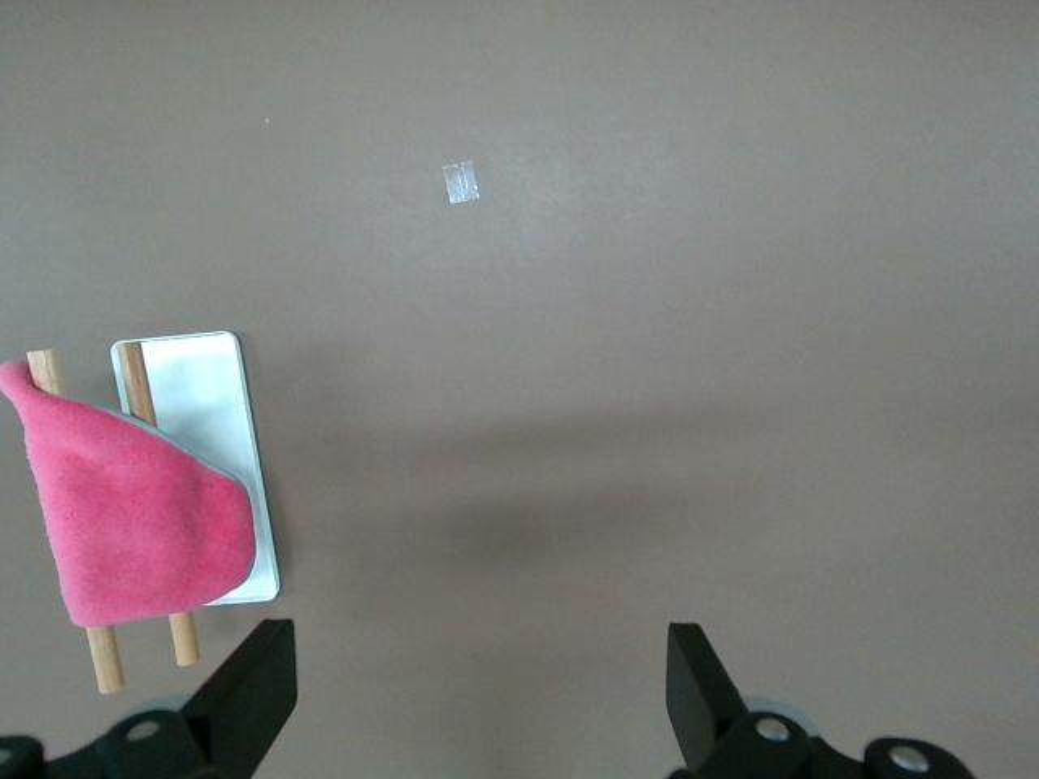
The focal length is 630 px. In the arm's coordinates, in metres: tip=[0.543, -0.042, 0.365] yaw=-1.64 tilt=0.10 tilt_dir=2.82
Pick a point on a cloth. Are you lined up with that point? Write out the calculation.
Cloth: pixel (137, 518)
Going straight down, the gripper lands at: (523, 388)
Gap right in the picture ≈ -0.259 m
Gap up in the picture ≈ -0.063 m
Picture right, in the arm's axes = (cos(yaw), sin(yaw)) = (cos(-1.64), sin(-1.64)) = (-0.069, -0.998)
Picture up, in the arm's axes = (-sin(yaw), cos(yaw)) = (0.998, -0.069)
Move = gap right × picture right + gap up × picture up = -0.259 × (-0.069, -0.998) + (-0.063) × (0.998, -0.069) = (-0.045, 0.263) m
Goal = tip + move = (0.543, -0.042) + (-0.045, 0.263) = (0.498, 0.221) m
Length of the move = √((-0.045)² + 0.263²) = 0.267 m
Lined up (within 0.02 m)? 0.267 ≥ 0.02, so no
